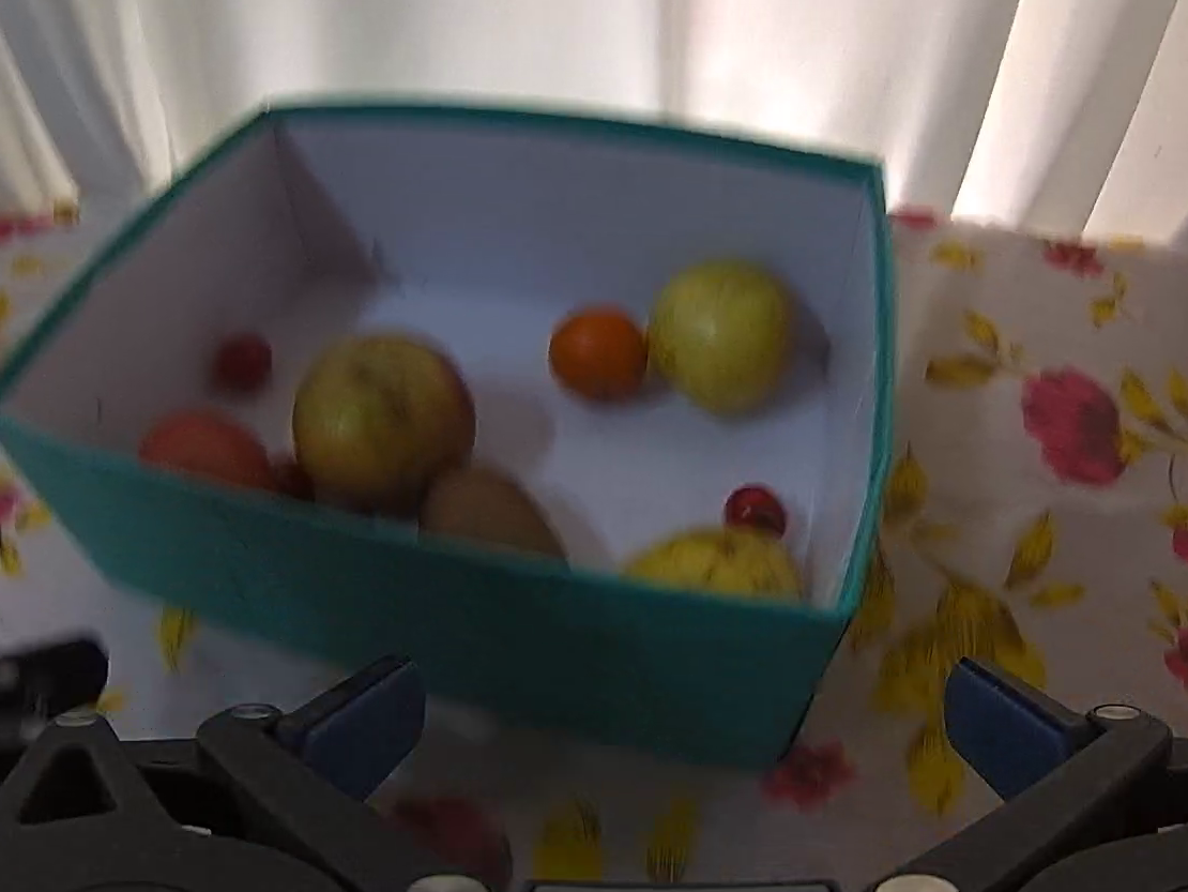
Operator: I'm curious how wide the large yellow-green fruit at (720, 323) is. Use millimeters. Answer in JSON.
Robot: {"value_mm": 59}
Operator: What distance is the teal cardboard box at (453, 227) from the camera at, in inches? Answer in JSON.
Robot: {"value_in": 14}
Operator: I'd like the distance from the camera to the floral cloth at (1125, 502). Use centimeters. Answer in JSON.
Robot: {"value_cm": 33}
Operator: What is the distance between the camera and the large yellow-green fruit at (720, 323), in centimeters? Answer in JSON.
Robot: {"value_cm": 31}
